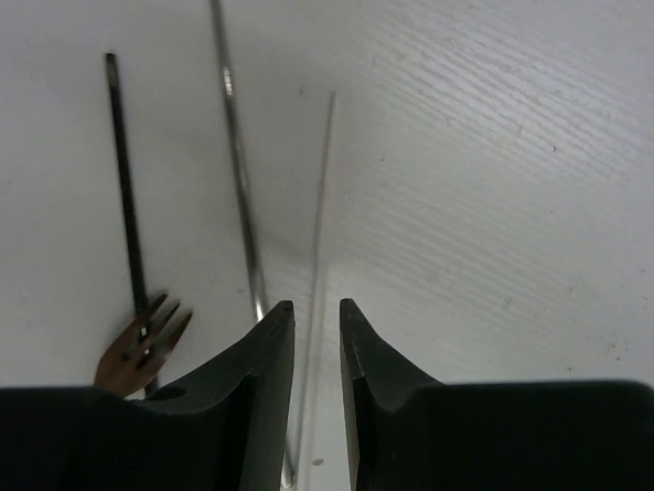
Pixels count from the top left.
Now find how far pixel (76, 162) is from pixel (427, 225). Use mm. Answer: 142mm.
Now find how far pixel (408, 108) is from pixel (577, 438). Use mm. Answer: 145mm.
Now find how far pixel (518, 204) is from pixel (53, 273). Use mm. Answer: 197mm.
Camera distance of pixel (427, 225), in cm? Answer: 17.4cm.
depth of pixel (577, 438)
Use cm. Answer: 3.1cm.
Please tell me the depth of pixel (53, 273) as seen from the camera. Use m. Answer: 0.190m.
